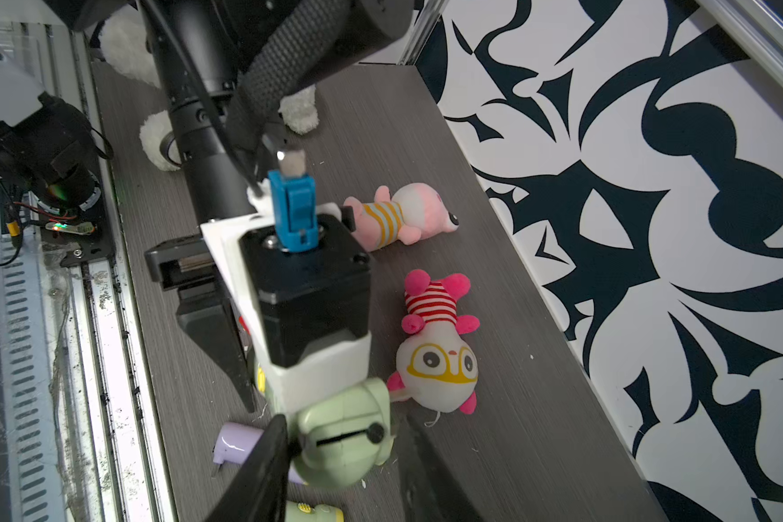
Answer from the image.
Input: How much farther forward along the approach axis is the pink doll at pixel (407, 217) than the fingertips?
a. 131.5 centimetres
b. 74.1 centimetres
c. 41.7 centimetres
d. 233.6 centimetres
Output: c.
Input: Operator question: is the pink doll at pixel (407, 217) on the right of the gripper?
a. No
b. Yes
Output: b.
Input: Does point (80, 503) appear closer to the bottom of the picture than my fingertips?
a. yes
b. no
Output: a.
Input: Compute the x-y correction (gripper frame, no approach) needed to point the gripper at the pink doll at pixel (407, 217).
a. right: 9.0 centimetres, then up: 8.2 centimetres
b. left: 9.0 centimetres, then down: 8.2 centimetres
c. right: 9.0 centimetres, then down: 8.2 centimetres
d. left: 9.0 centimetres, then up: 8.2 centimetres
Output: c.
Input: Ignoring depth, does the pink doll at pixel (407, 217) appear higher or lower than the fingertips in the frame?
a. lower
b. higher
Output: b.
